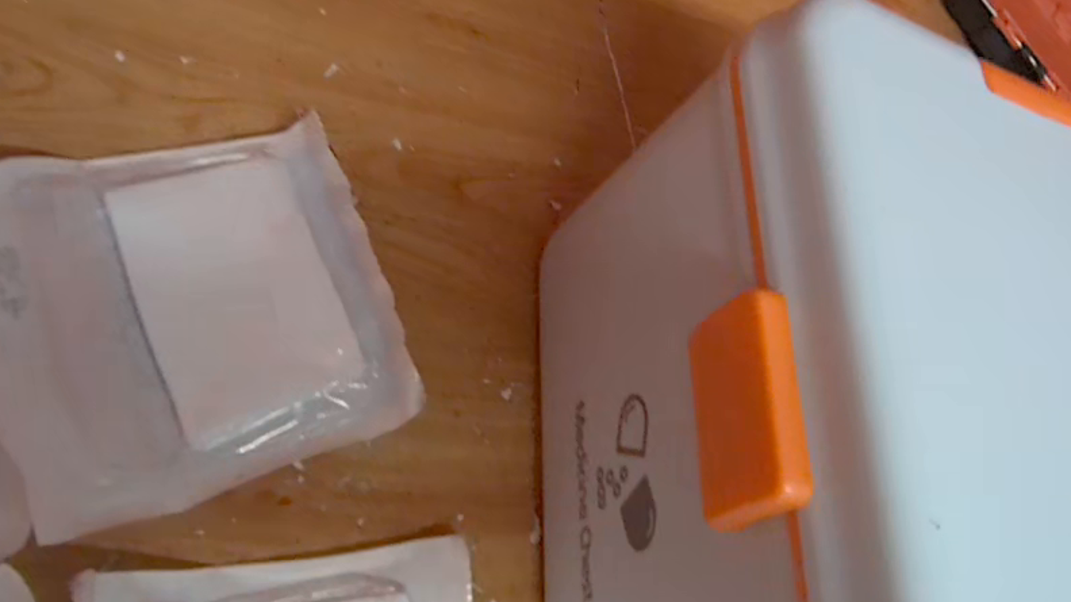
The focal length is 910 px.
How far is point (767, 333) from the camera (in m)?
0.207
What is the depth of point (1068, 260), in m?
0.252
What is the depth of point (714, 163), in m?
0.247
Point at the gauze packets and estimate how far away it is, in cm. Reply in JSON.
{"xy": [261, 286], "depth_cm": 27.0}
